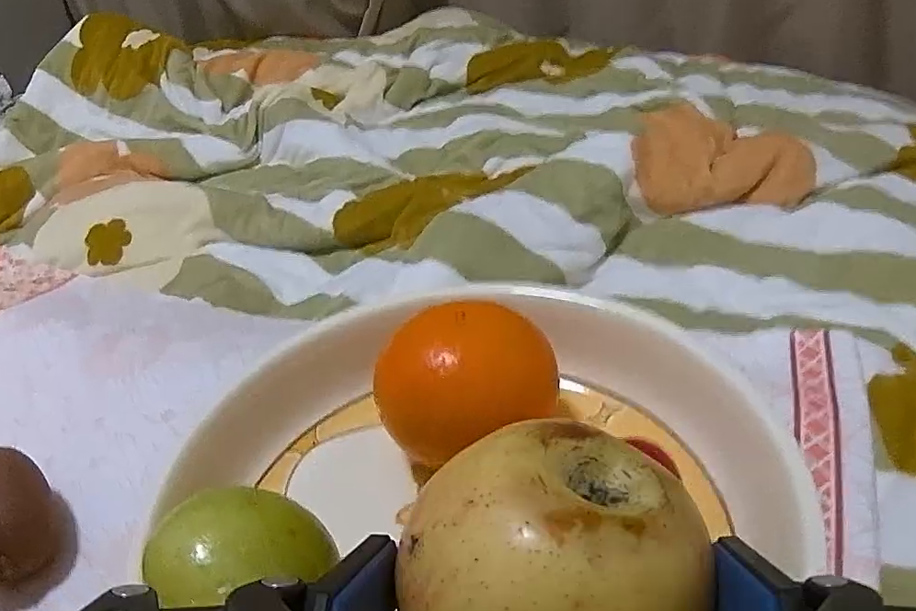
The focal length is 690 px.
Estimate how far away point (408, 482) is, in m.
0.224
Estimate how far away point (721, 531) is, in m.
0.200
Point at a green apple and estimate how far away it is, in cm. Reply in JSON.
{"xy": [225, 538], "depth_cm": 15.1}
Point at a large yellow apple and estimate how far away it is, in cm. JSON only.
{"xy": [552, 559], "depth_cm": 10.8}
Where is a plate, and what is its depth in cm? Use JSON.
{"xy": [297, 430], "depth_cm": 23.5}
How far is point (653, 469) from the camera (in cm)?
12.8
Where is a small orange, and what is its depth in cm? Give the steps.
Pixel: (465, 368)
Endpoints: (379, 410), (544, 337)
Size in pixels = sqrt((544 - 379)^2 + (410 - 337)^2) = 180 px
True size: about 5.6 cm
Distance = focal length * true size / size in pixels = 690 * 5.6 / 180 = 21.5 cm
